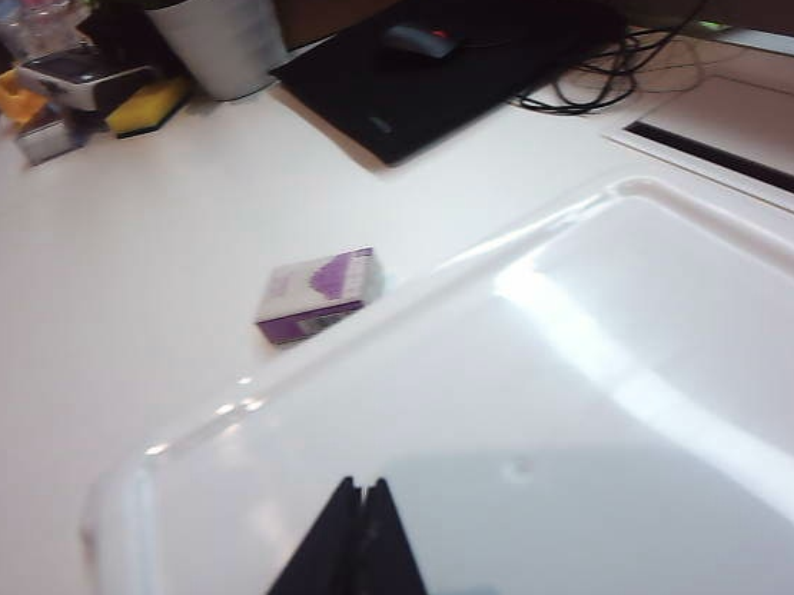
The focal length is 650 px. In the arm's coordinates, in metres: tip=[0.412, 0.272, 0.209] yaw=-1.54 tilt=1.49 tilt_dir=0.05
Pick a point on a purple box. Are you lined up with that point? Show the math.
Purple box: at (312, 293)
Spot straight below the gripper: below the picture
Offset right in the picture ≈ -0.115 m
Offset up in the picture ≈ 0.263 m
Picture right, in the arm's axes = (cos(yaw), sin(yaw)) = (cos(-1.54), sin(-1.54)) = (0.031, -1.000)
Picture up, in the arm's axes = (-sin(yaw), cos(yaw)) = (1.000, 0.031)
Move = offset right * picture right + offset up * picture up = -0.115 * (0.031, -1.000) + 0.263 * (1.000, 0.031) = (0.259, 0.123) m
Goal = tip + move = (0.412, 0.272) + (0.259, 0.123) = (0.671, 0.395) m
Distance to move = sqrt(0.259^2 + 0.123^2) = 0.287 m
Lined up (within 0.02 m)? 0.287 >= 0.02, so no
